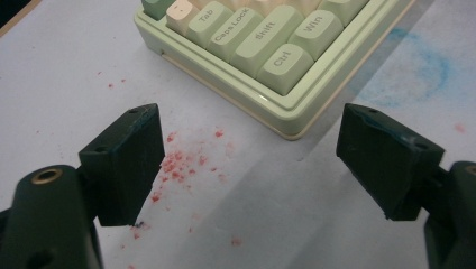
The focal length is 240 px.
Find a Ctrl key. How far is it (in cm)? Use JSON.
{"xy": [290, 63], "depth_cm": 10.9}
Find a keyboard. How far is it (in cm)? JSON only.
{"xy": [276, 53], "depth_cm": 11.5}
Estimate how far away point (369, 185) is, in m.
0.085
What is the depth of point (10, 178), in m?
0.181
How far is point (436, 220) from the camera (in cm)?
6.6
